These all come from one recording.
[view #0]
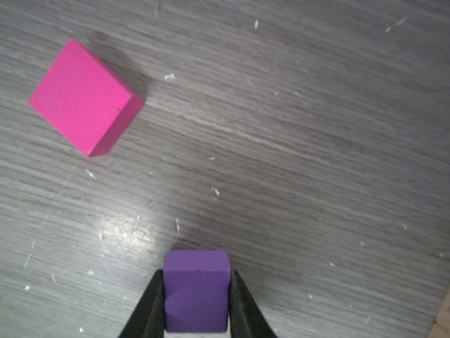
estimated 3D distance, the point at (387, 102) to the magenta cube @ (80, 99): 0.126 m
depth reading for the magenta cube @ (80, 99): 0.065 m
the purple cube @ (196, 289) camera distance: 0.080 m
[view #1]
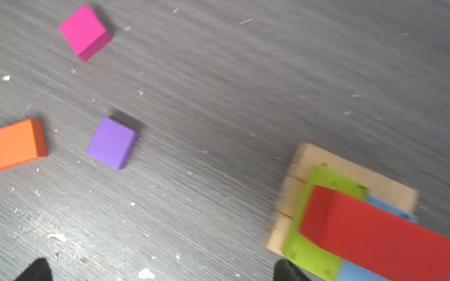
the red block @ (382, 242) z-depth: 0.152 m
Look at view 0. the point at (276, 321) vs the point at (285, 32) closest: the point at (285, 32)
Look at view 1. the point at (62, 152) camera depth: 0.194 m
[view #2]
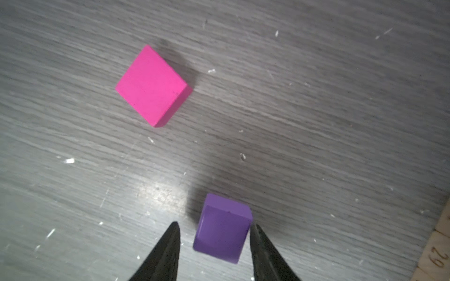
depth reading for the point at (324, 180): 0.099 m
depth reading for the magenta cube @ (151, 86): 0.085 m
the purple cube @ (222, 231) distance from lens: 0.090 m
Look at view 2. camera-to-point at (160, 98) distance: 0.085 m
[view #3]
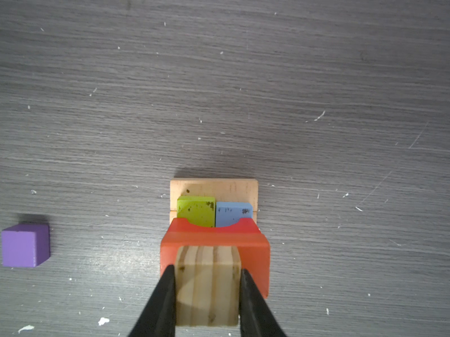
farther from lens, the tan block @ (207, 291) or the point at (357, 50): the point at (357, 50)
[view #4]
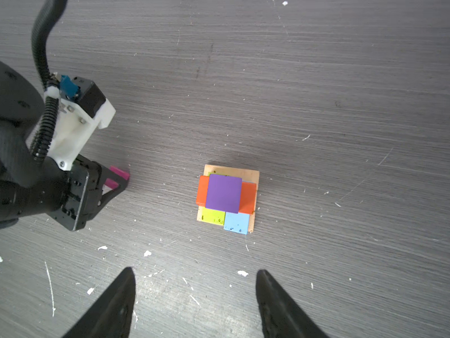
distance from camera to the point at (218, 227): 0.265 m
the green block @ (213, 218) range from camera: 0.238 m
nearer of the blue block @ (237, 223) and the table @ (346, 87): the blue block
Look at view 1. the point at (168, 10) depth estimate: 0.206 m
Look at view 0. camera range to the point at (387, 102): 0.090 m
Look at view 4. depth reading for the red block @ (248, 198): 0.196 m
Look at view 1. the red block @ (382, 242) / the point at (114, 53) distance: 0.206 m
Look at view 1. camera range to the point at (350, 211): 0.152 m
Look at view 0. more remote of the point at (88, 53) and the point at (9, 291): the point at (9, 291)
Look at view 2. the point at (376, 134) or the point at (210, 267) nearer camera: the point at (376, 134)
